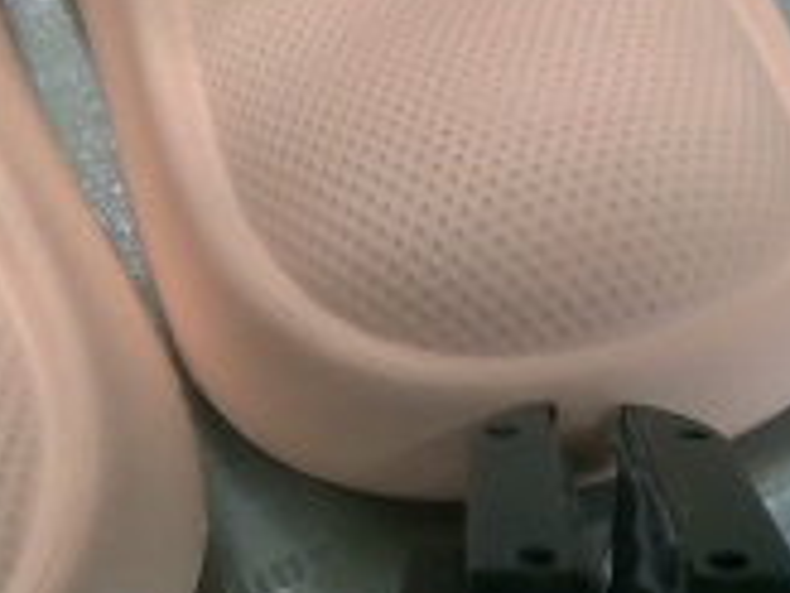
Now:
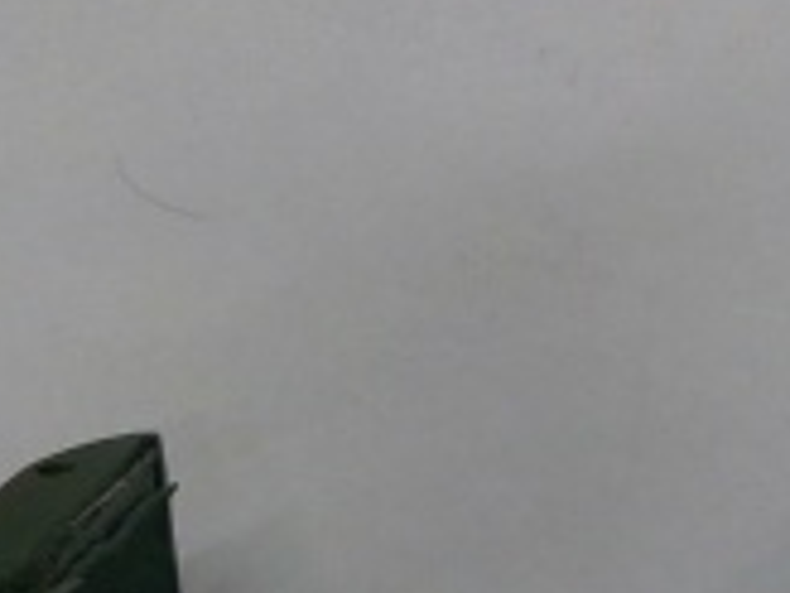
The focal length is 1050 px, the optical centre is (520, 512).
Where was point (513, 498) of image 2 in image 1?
out of view
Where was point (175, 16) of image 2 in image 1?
out of view
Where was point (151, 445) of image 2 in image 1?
on the gripper
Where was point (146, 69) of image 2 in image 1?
out of view
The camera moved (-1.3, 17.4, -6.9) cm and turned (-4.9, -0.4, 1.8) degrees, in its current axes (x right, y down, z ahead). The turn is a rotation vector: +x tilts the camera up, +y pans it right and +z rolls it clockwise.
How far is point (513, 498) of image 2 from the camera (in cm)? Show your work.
Same point in image 1: out of view, so can't triangulate
Depth by eye ~ 11.2 cm
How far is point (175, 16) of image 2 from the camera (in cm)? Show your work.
Same point in image 1: out of view, so can't triangulate
Depth by eye ~ 14.3 cm
